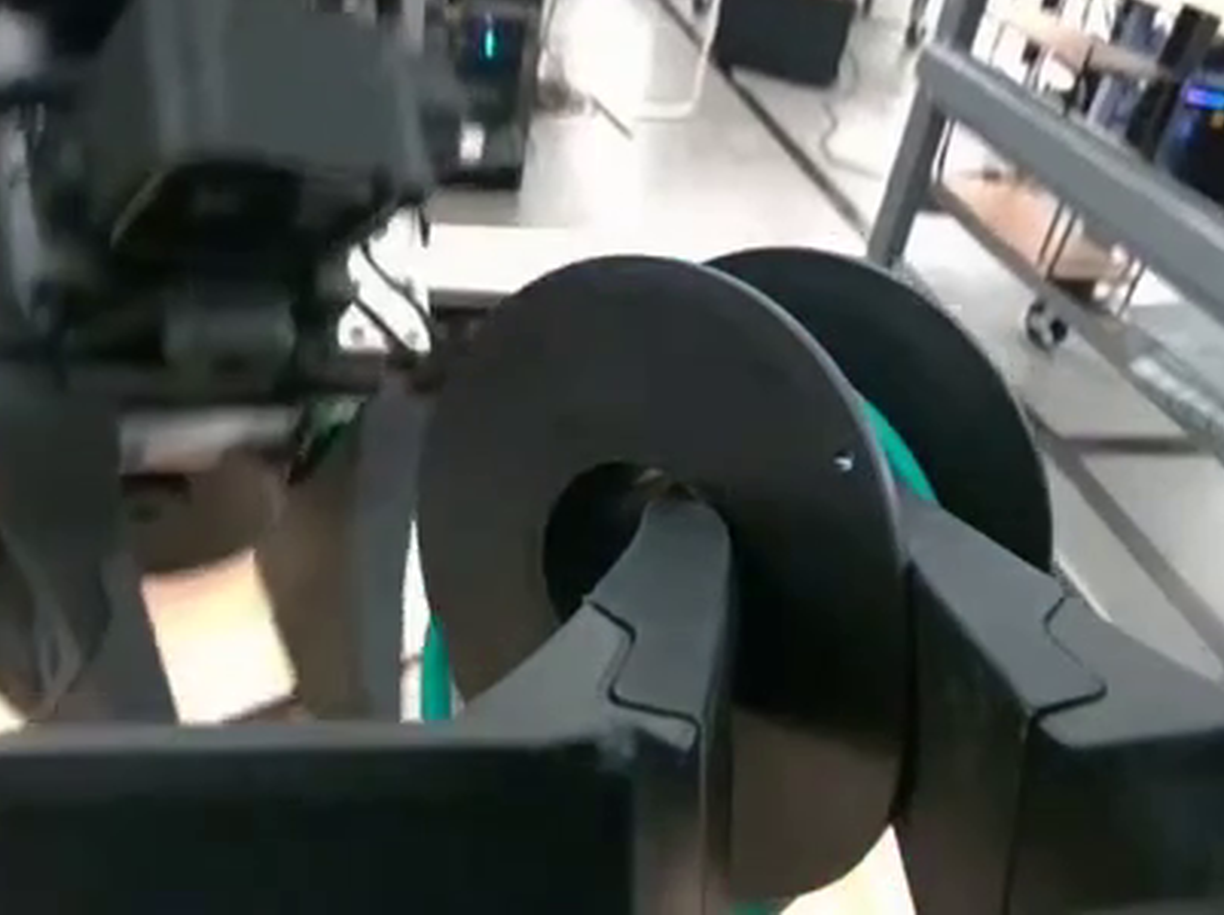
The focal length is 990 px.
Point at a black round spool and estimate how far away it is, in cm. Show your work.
Location: (914, 364)
Edge pixels: (791, 248), (1051, 522)
Size in the image = sqrt((1051 - 791)**2 + (522 - 248)**2) = 378 px
Physical size ~ 4.5 cm
Depth = focal length * physical size / size in the image = 990 * 4.5 / 378 = 11.8 cm
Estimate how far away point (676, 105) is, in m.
3.644
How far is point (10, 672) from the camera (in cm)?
16.5
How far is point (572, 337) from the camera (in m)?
0.103
